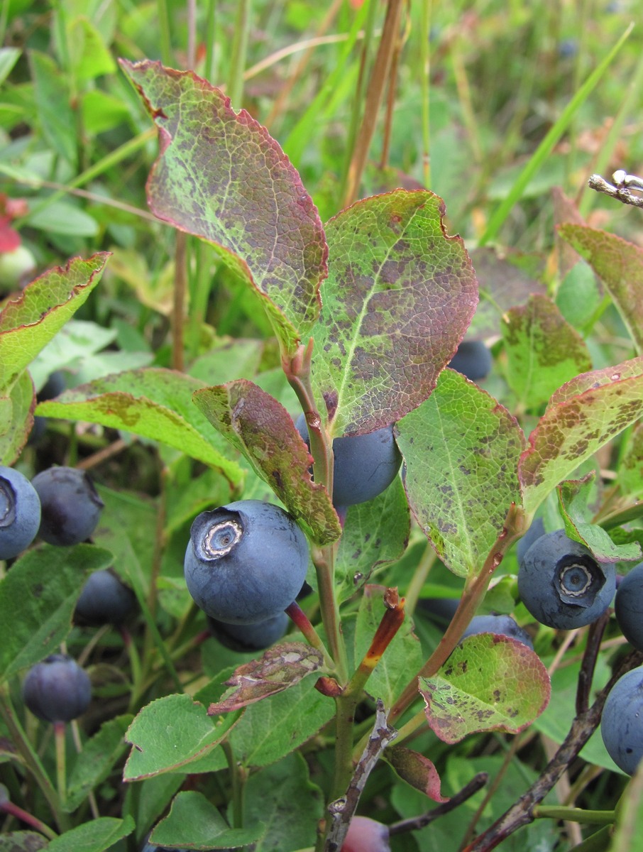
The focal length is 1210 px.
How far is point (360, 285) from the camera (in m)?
0.089
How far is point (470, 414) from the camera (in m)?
0.095
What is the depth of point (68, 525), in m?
0.107
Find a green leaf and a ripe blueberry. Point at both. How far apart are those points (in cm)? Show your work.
Green leaf: at (235, 193), depth ~ 8.4 cm
Ripe blueberry: at (245, 561), depth ~ 8.3 cm
Difference in the image plane ~ 2.5 cm
Depth difference = 8.4 - 8.3 = 0.1 cm
Total distance = sqrt(difference in the image plane**2 + depth difference**2) = sqrt(2.5**2 + 0.1**2) = 2.5 cm
